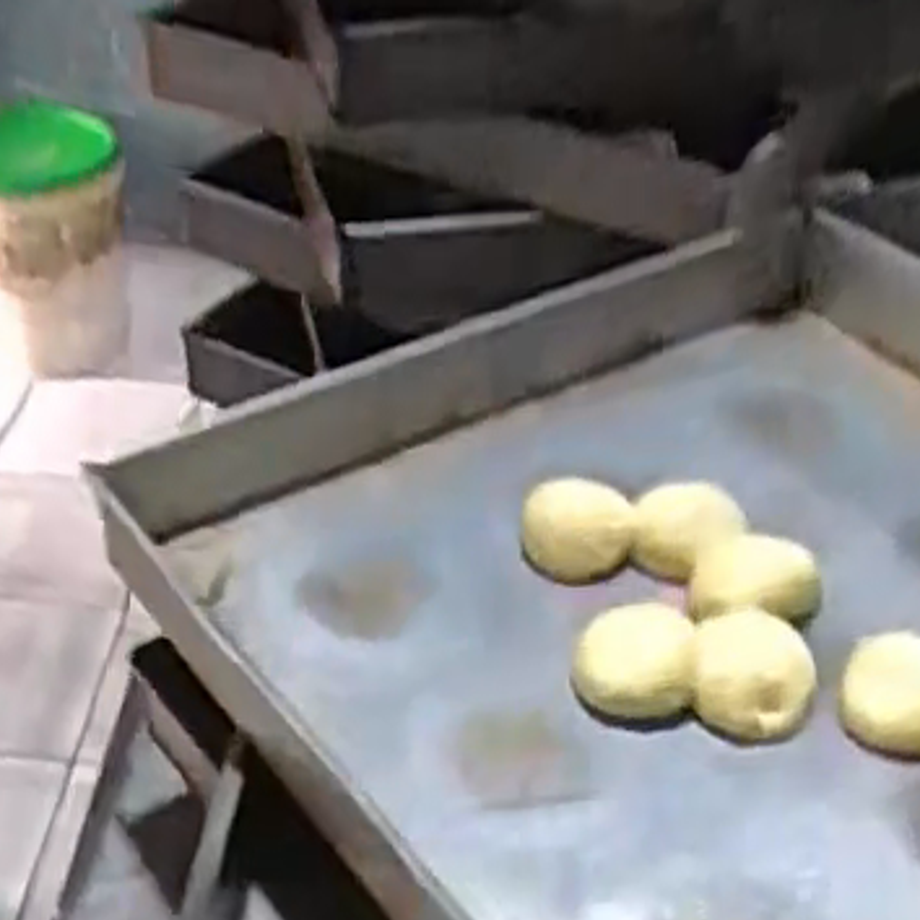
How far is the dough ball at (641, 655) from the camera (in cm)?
66.2
